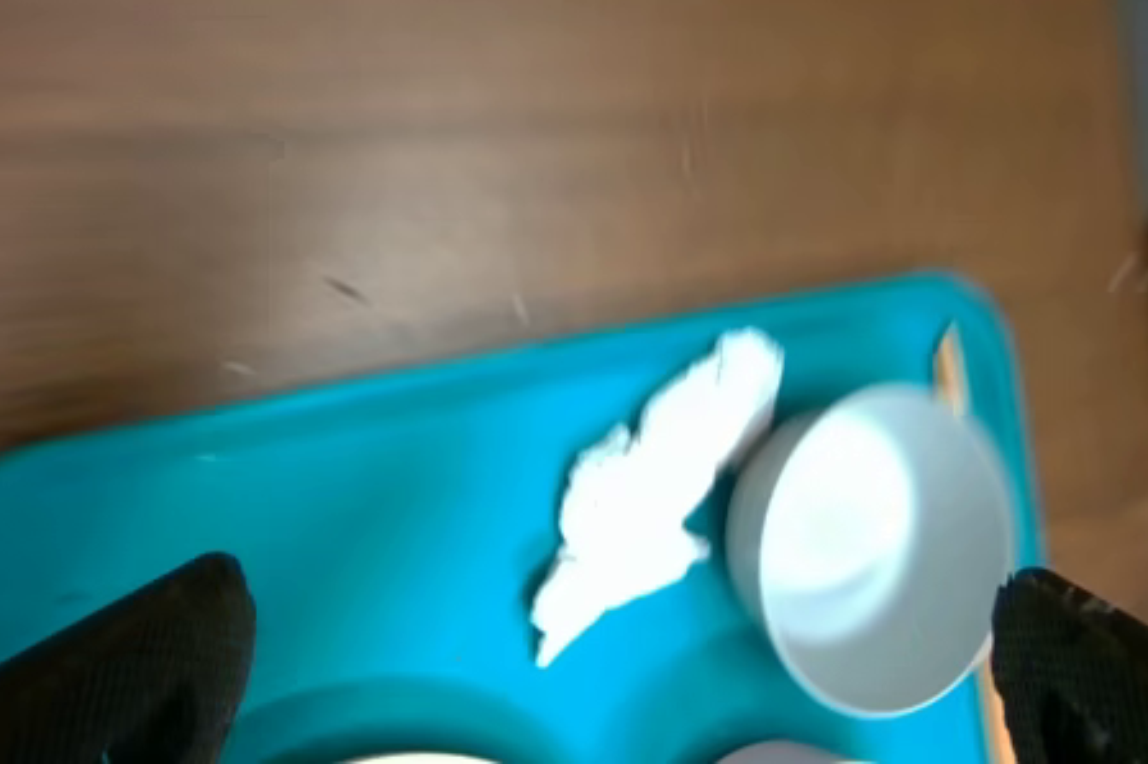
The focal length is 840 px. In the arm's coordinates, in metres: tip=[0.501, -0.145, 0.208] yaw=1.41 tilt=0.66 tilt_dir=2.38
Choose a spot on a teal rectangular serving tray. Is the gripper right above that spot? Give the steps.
Teal rectangular serving tray: at (372, 485)
Spot straight below the gripper: (381, 444)
Error right in the image ~ -0.003 m
Error up in the image ~ -0.014 m
Image right, in the arm's axes = (cos(yaw), sin(yaw)) = (cos(1.41), sin(1.41)) = (0.160, 0.987)
Image up, in the arm's axes = (-sin(yaw), cos(yaw)) = (-0.987, 0.160)
Move = error right * image right + error up * image up = -0.003 * (0.160, 0.987) + (-0.014) * (-0.987, 0.160) = (0.013, -0.005) m
New position = tip + move = (0.501, -0.145) + (0.013, -0.005) = (0.514, -0.150) m
Length of the move = sqrt(0.013**2 + (-0.005)**2) = 0.014 m
Lined up (within 0.02 m)? 0.014 < 0.02, so yes
